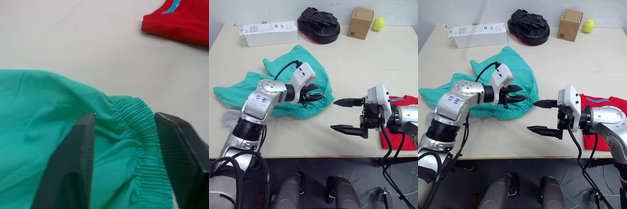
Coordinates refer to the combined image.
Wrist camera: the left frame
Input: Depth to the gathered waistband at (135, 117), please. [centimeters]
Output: Close to 12 centimeters.
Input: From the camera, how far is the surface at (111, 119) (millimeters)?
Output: I'd estimate 123 millimeters.
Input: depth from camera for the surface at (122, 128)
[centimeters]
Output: Close to 12 centimeters.
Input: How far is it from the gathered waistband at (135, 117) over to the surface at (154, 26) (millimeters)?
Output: About 200 millimeters.
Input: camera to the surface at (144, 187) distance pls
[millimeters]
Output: The camera is 106 millimeters from the surface at (144, 187).
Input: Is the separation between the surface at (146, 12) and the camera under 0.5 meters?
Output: yes
